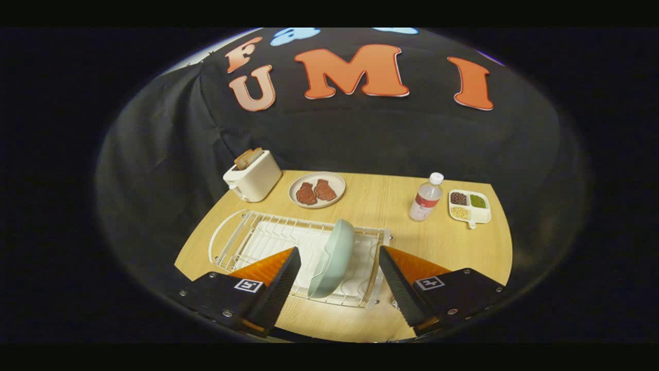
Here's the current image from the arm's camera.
Someone wants to drag the plastic bottle to the white toaster. Do they drag it right or left in the picture? left
If the gripper picked up the plastic bottle, would it bring it closer to the camera or farther from the camera to place it at the white toaster? farther
Look at the round plate at (335, 181). Is the plastic bottle closer to the camera than that, or farther? closer
With the gripper camera view in mind, would the round plate at (335, 181) be wider than 50 centimetres? Write 1 for yes and 0 for no. 0
